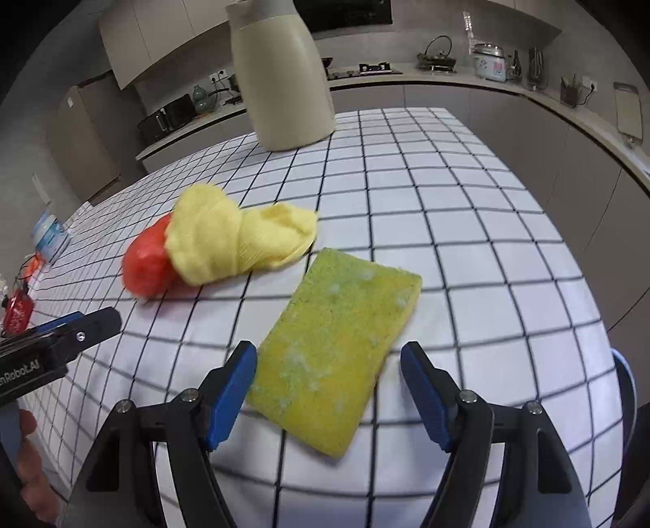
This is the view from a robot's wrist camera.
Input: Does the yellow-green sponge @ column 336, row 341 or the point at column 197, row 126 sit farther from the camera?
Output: the point at column 197, row 126
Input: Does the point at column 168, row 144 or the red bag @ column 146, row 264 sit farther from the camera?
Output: the point at column 168, row 144
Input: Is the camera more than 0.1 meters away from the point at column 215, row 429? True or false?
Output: false
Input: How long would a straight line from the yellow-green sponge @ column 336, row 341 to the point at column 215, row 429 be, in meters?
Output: 0.072 meters
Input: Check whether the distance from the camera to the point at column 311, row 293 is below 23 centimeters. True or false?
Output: true
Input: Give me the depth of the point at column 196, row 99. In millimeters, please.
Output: 1490 millimeters
